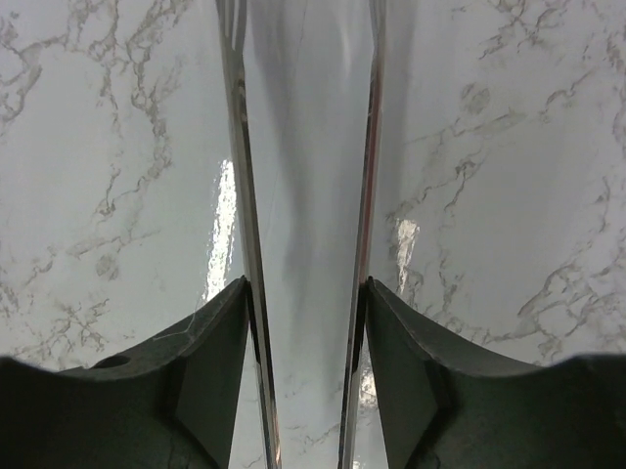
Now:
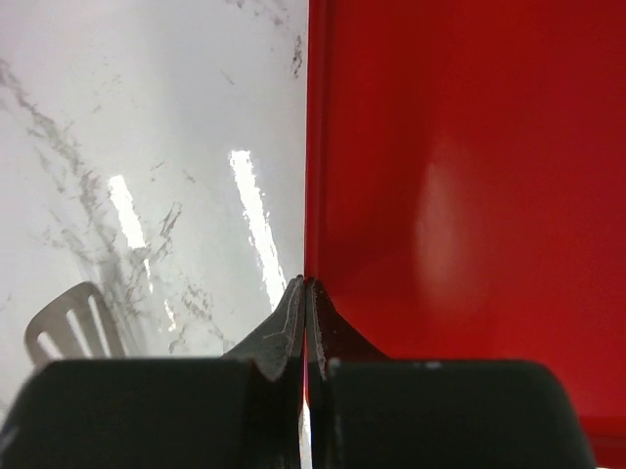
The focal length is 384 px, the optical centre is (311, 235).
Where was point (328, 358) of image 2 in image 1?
on the gripper
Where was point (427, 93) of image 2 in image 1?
out of view
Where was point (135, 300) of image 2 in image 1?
[548, 24]
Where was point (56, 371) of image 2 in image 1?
on the gripper
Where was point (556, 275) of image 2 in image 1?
out of view
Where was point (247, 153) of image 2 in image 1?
out of view
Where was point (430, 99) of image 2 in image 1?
out of view
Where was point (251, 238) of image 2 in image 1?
out of view
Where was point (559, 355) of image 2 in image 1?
out of view
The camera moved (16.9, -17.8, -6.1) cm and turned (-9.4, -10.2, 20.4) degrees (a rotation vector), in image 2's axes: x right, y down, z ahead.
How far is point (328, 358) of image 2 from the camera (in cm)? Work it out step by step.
Match in image 1: it moves with the camera, so can't triangulate
Depth ≈ 7.6 cm
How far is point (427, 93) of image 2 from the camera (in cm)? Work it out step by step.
Match in image 1: out of view, so can't triangulate
Depth ≈ 12.9 cm
